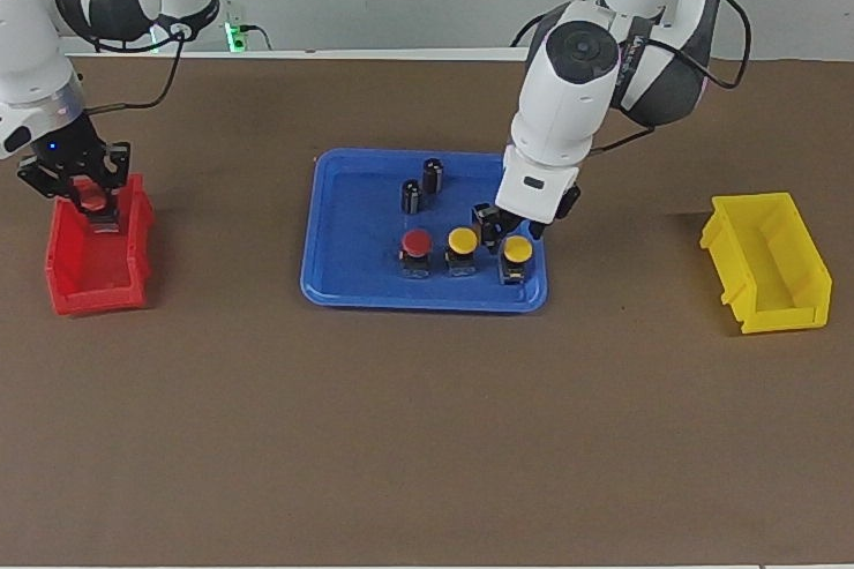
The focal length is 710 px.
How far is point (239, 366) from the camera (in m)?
0.911
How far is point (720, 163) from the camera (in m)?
1.114
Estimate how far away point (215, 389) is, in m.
0.894
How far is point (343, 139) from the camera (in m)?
1.135
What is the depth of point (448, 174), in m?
1.087
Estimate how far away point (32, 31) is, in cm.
72.2
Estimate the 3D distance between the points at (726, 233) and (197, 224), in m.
0.748
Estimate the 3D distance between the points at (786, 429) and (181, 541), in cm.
73.2
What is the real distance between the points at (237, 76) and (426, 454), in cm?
69.9
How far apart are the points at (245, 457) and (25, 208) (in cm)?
51.2
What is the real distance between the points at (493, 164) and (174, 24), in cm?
63.2
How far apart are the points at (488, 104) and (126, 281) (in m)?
0.624
